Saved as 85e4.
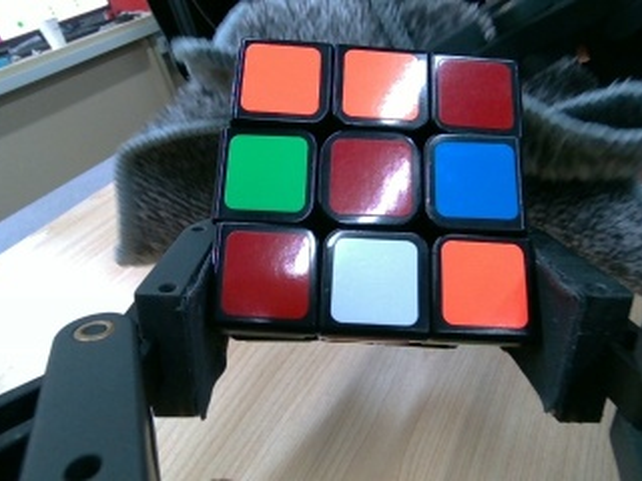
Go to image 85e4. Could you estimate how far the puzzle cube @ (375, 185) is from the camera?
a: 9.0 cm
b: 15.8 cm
a
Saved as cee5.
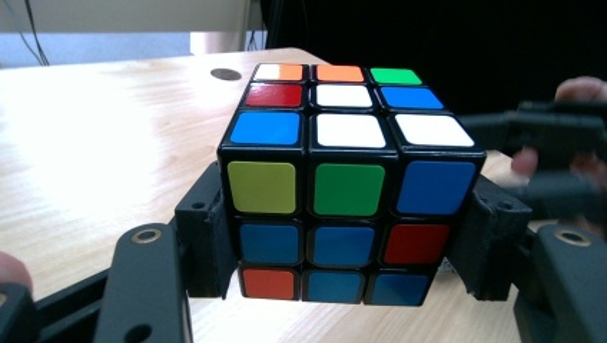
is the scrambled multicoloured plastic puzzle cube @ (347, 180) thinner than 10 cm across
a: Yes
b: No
a
